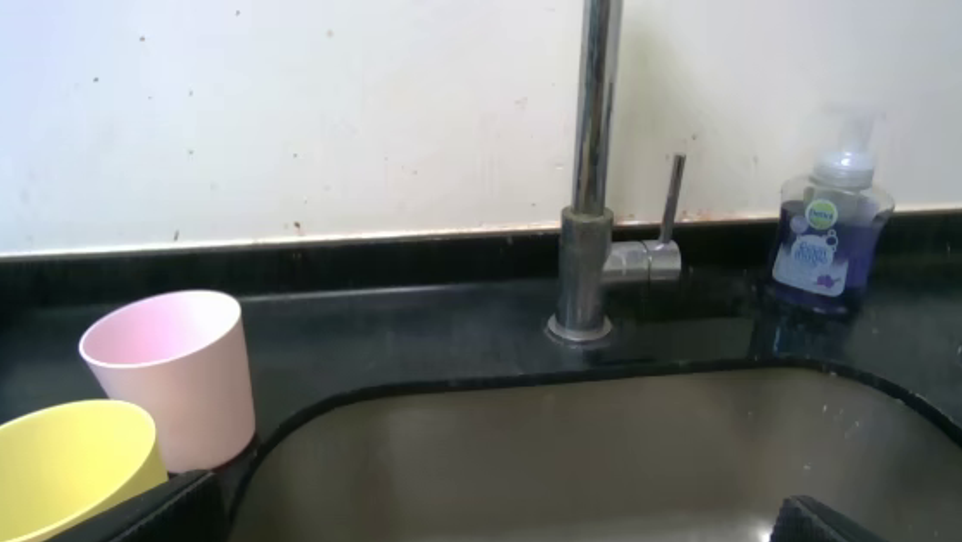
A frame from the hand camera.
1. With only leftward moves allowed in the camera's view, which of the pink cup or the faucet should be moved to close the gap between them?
The faucet.
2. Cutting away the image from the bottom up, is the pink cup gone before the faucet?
Yes.
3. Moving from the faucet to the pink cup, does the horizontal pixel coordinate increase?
No.
